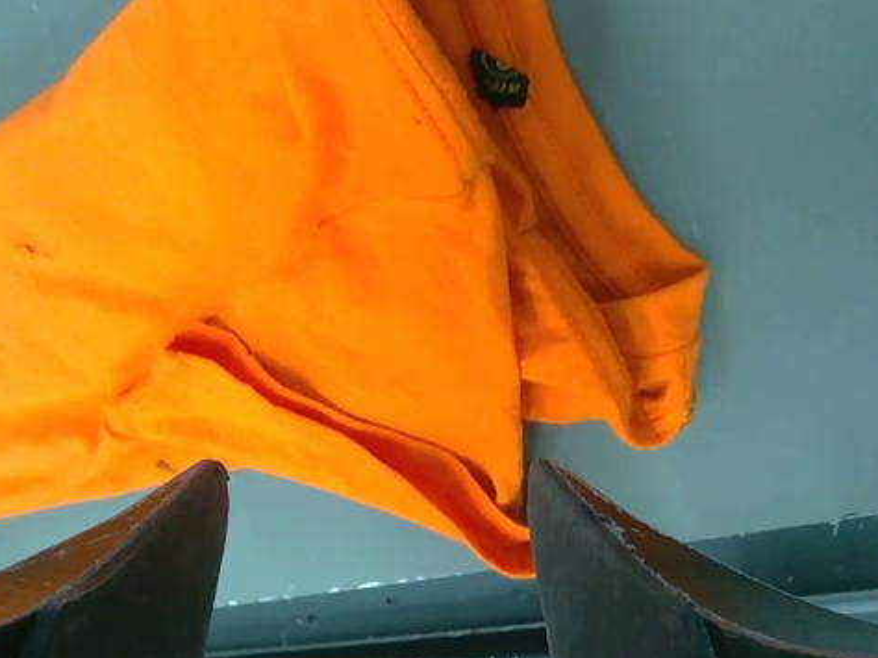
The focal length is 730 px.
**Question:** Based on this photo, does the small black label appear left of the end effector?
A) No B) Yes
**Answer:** A

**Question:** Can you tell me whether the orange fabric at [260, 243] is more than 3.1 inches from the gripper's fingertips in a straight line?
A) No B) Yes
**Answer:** B

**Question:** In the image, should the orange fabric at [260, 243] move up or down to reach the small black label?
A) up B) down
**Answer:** A

